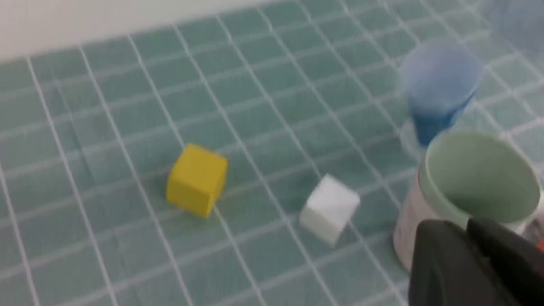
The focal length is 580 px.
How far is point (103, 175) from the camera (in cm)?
47.7
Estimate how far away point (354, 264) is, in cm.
45.2
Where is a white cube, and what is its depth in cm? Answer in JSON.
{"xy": [331, 204], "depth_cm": 45.1}
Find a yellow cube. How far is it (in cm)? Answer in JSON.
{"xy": [197, 177], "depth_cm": 44.2}
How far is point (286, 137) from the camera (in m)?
0.526
